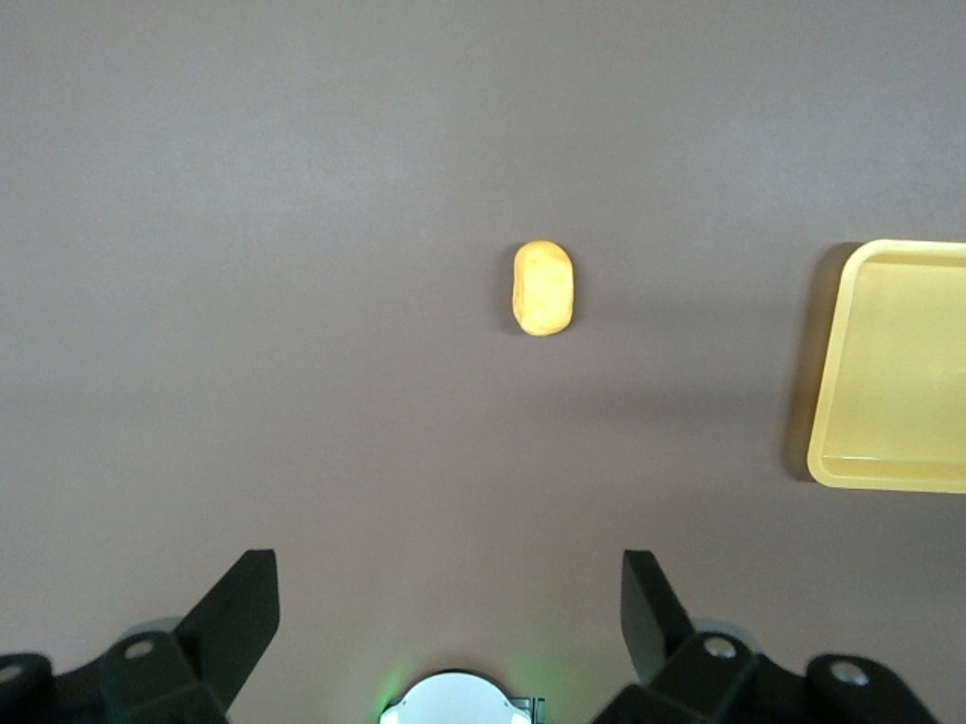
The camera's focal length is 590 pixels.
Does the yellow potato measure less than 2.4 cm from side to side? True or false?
False.
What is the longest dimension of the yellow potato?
9.0 cm.
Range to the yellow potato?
54.7 cm.
